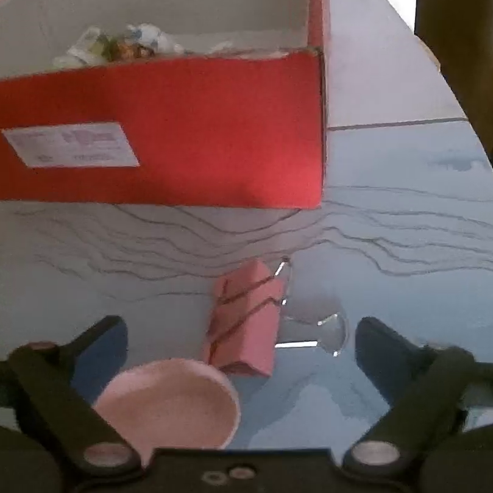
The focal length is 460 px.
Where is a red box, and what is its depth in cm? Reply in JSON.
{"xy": [155, 142], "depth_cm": 21.7}
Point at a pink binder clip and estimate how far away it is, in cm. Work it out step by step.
Position in the image: (244, 325)
Edge pixels: (235, 373), (255, 259)
Apparent size = sqrt((255 - 235)^2 + (373 - 259)^2) = 116 px
Actual size: about 5.2 cm
Depth = focal length * actual size / apparent size = 460 * 5.2 / 116 = 20.6 cm
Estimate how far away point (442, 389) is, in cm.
7.9
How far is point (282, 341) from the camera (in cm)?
20.4
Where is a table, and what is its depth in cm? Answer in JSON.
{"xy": [406, 228], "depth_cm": 23.1}
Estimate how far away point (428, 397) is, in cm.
7.8
